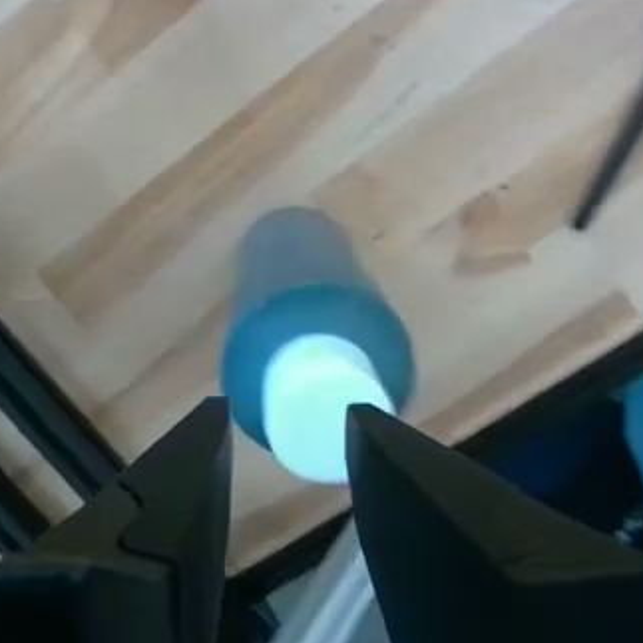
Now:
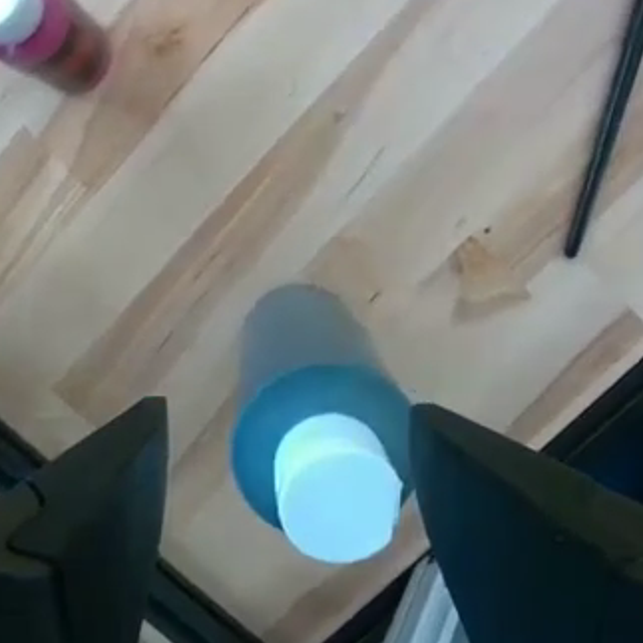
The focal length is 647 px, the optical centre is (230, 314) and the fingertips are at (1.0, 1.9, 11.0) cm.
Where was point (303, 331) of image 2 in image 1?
[304, 255]
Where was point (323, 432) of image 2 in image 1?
[319, 353]
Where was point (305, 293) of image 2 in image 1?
[310, 218]
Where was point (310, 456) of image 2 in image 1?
[304, 376]
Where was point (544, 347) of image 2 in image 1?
[533, 312]
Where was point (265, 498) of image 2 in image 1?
[251, 410]
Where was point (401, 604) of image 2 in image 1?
[339, 538]
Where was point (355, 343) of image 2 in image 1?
[355, 275]
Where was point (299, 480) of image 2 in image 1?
[291, 398]
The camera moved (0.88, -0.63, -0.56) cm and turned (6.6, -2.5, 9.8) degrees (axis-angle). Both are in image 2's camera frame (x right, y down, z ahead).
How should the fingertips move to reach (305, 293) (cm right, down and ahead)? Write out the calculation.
Match in image 1: (310, 218)
Lens distortion: small
Corrected for the turn = (310, 218) rotated by (-6.6, 2.5, -9.8) degrees = (327, 278)
Disparity in x = 327 - 305 = 22 px
Pixels from centre = 327 - 230 = 97 px
Depth = (focal length * move right - pixels from centre * move ahead) / disparity = (647 * 0.88 - 97 * (-0.56)) / 22 = (569.36 - (-54.32)) / 22 = 623.68 / 22 = 28.3 cm
Right of the camera = (x - centre x) * depth / focal length = (305 - 230) * 28.3 / 647 = 3.3 cm
Down from the camera = (y - centre y) * depth / focal length = (293 - 314) * 28.3 / 647 = -0.9 cm
From the fingertips = (right, down, depth) - fingertips = (3.3, -0.9, 28.3) - (1.0, 1.9, 11.0) = (2.3, -2.8, 17.3) cm
Between the fingers? no
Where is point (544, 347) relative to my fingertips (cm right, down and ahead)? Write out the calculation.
Match in image 1: (533, 312)
Lens distortion: small
Corrected for the turn = (533, 312) rotated by (-6.6, 2.5, -9.8) degrees = (570, 332)
Disparity in x = 570 - 544 = 26 px
Pixels from centre = 570 - 230 = 340 px
Depth = (focal length * move right - pixels from centre * move ahead) / disparity = (647 * 0.88 - 340 * (-0.56)) / 26 = (569.36 - (-190.4)) / 26 = 759.76 / 26 = 29.2 cm
Right of the camera = (x - centre x) * depth / focal length = (544 - 230) * 29.2 / 647 = 14.2 cm
Down from the camera = (y - centre y) * depth / focal length = (347 - 314) * 29.2 / 647 = 1.5 cm
From the fingertips = (right, down, depth) - fingertips = (14.2, 1.5, 29.2) - (1.0, 1.9, 11.0) = (13.2, -0.4, 18.2) cm
Between the fingers? no
